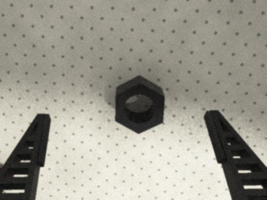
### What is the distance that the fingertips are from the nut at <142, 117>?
81 mm

